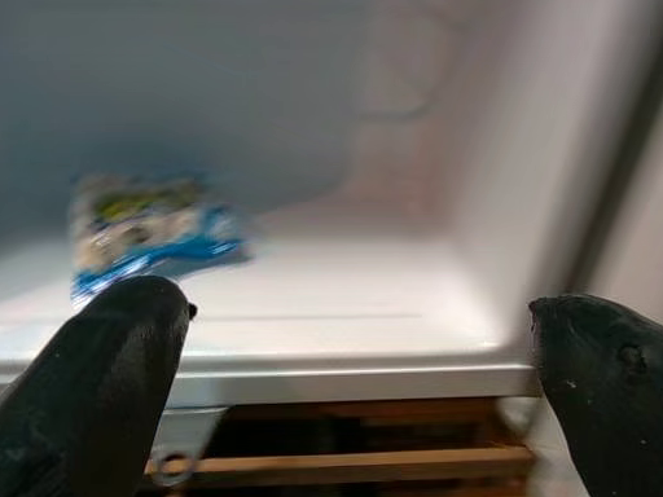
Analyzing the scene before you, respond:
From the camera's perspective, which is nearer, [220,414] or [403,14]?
[220,414]

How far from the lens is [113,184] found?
1.161 feet

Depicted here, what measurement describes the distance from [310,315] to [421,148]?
0.172 m

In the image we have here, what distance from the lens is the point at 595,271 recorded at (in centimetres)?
22.1

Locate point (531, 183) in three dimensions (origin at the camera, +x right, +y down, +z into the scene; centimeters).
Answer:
(9.1, -3.0, 24.0)

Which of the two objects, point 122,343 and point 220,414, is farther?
point 220,414

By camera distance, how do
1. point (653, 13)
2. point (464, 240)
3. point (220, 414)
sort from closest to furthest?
point (653, 13) → point (220, 414) → point (464, 240)

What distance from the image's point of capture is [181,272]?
0.302 m

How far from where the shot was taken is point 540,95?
231 mm

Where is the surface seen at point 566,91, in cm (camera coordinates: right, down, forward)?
(9.4, -6.3, 21.2)

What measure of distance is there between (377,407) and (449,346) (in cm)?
5.3

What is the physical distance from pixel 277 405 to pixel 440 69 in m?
0.238

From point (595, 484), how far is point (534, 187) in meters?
0.177

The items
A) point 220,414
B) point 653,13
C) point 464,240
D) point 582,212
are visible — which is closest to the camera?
point 653,13

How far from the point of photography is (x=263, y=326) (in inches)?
10.53

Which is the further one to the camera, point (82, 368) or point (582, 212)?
point (582, 212)

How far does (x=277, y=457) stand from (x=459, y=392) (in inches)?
4.02

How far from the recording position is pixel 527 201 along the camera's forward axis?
0.798 ft

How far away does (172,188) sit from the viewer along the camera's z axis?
0.357 metres

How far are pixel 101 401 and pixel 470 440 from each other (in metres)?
0.262

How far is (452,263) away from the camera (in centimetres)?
31.9

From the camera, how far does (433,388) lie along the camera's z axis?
27.7 cm

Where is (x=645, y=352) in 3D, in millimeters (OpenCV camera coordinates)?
(42, 14, 70)
